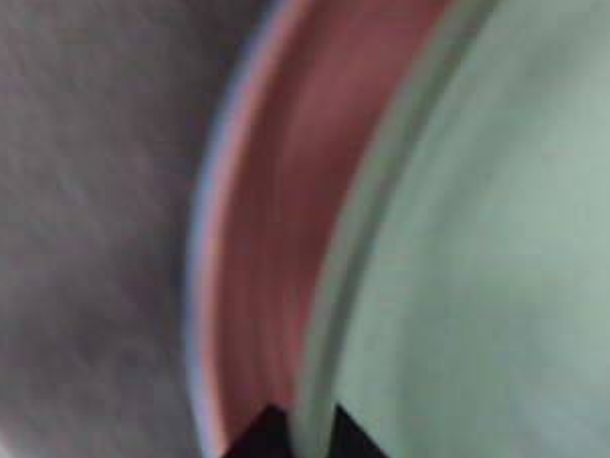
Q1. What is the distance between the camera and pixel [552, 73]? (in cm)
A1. 12.6

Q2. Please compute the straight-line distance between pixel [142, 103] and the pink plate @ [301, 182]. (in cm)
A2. 3.4

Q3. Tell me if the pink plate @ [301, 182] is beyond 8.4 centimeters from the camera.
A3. yes

